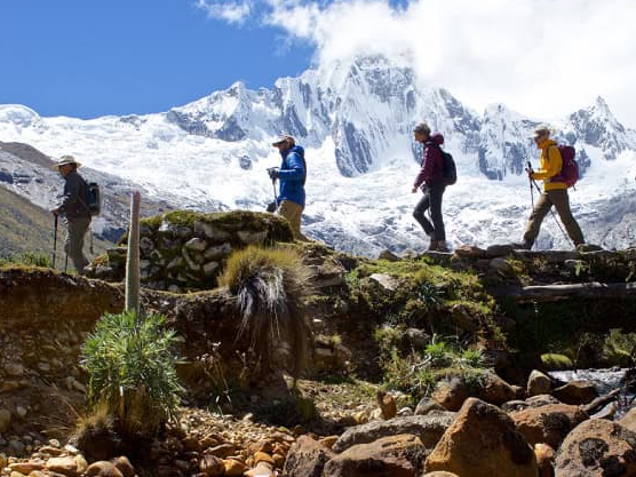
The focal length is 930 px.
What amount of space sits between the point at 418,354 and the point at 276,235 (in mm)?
2801

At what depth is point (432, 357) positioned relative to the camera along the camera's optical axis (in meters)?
13.4

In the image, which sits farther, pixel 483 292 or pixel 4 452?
pixel 483 292

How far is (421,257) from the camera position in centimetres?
1636

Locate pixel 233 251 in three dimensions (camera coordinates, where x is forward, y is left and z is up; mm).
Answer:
(13652, 1220, -181)

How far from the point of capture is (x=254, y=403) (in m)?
11.6

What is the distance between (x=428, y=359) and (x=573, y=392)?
2071 mm

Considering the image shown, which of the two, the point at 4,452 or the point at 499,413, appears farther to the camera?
the point at 4,452

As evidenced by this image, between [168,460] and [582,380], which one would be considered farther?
[582,380]

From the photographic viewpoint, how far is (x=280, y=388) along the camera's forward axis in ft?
39.4

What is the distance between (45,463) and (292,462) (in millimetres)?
2284

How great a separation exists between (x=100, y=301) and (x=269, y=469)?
329cm

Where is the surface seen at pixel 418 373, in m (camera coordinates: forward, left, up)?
(13.14, -1.42, -1.91)

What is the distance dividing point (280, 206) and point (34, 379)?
613 cm

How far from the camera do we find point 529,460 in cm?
753

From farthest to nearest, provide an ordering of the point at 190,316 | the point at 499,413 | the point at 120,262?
the point at 120,262 → the point at 190,316 → the point at 499,413

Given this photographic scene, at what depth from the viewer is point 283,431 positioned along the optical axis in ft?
36.1

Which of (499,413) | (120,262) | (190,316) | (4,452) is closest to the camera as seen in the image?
(499,413)

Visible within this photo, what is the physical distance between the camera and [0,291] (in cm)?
1027

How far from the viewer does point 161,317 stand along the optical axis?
9.82 metres

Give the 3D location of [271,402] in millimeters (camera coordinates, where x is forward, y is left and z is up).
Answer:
(11698, 571, -2037)

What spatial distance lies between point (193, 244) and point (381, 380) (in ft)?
11.3

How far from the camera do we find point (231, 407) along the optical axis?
11407 millimetres
